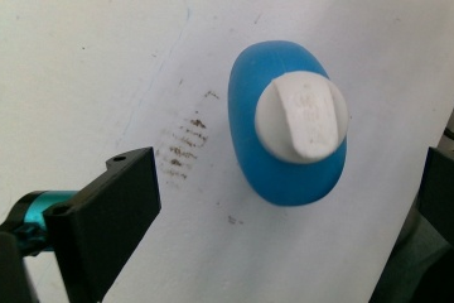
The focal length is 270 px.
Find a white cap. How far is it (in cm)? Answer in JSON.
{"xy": [302, 123], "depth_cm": 8.7}
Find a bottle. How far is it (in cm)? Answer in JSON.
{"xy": [288, 114], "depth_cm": 8.8}
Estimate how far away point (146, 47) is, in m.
0.282
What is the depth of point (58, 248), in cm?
6.1
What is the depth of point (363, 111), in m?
0.293
